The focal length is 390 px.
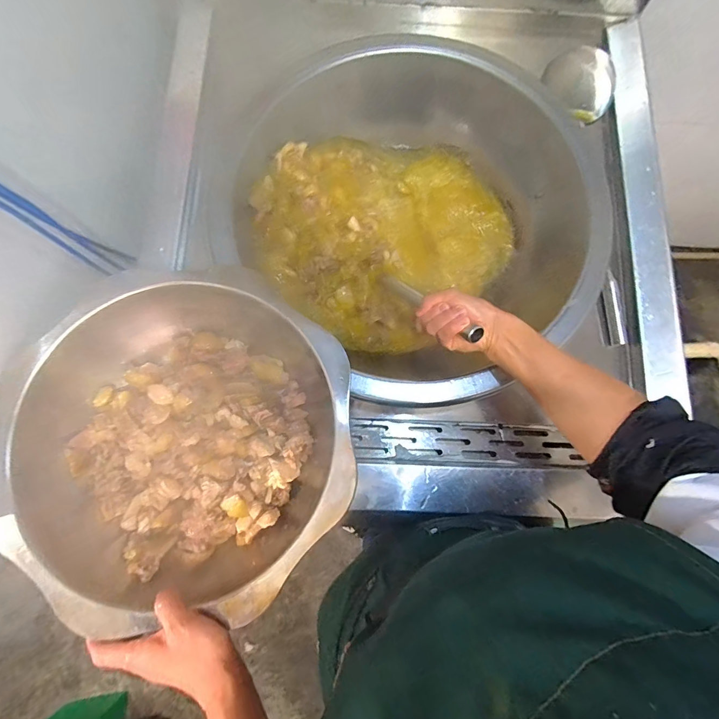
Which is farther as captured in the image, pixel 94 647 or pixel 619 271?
pixel 619 271

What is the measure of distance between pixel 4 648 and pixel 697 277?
2.923 metres

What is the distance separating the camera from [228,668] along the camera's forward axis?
1.178 feet

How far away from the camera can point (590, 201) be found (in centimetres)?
57.8

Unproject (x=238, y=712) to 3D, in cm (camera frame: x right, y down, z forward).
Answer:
(-10.8, 31.6, 34.9)

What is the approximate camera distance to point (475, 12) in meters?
0.666

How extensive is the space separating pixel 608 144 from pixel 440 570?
2.483 feet

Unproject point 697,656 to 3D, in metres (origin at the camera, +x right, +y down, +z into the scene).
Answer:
(0.143, 0.126, 0.162)

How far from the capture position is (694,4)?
3.584ft

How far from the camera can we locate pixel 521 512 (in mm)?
500

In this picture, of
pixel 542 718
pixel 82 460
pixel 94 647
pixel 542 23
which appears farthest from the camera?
pixel 542 23

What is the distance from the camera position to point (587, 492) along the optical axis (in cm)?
50.1

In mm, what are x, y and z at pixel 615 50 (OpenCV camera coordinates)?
(459, -554, 680)

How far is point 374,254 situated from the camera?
63.6 centimetres

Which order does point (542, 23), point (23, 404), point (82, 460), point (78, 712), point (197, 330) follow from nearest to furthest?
point (23, 404) < point (82, 460) < point (197, 330) < point (542, 23) < point (78, 712)

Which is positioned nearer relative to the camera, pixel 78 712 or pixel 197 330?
pixel 197 330

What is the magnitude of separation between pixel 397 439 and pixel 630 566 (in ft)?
1.228

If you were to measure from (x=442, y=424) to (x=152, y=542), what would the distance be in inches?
15.85

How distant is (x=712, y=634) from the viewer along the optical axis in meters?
0.170

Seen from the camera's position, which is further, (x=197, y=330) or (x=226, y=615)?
(x=197, y=330)

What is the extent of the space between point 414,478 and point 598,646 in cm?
34.1

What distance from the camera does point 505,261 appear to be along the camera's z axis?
67.2 centimetres

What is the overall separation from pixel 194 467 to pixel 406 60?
0.698 metres
